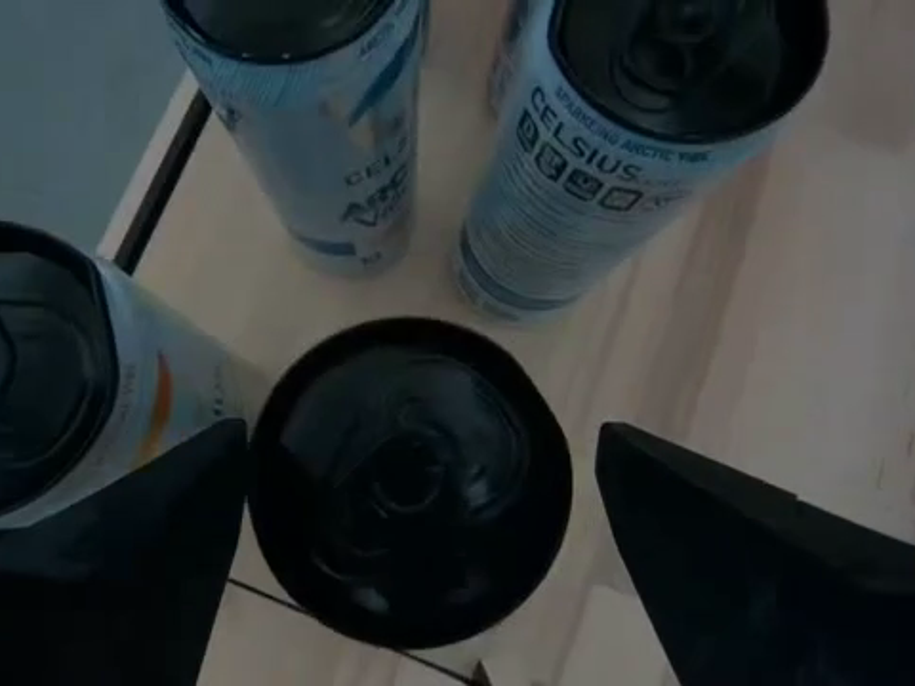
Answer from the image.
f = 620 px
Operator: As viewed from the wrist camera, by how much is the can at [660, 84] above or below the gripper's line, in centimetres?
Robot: 6.3 cm up
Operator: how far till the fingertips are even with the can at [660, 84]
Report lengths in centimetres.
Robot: 3.1 cm
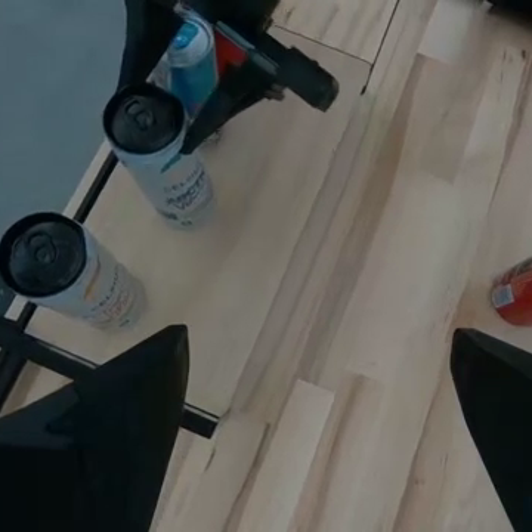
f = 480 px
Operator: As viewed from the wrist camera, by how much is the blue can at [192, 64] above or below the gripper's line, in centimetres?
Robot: 8.0 cm up
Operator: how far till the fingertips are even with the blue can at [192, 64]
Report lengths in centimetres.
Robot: 30.0 cm
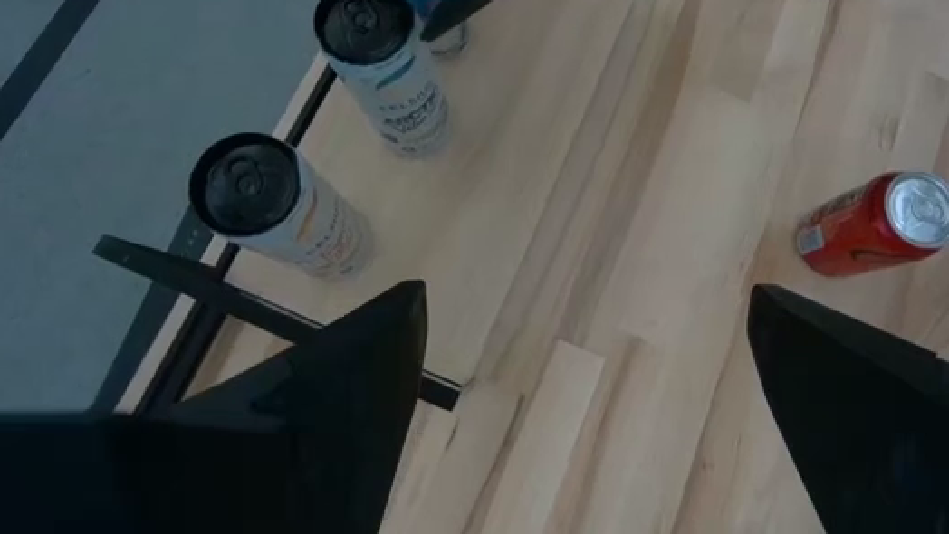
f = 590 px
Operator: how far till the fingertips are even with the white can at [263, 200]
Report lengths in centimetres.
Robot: 17.6 cm
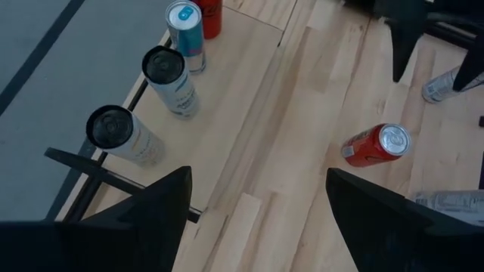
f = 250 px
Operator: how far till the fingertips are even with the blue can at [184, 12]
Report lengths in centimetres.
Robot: 30.3 cm
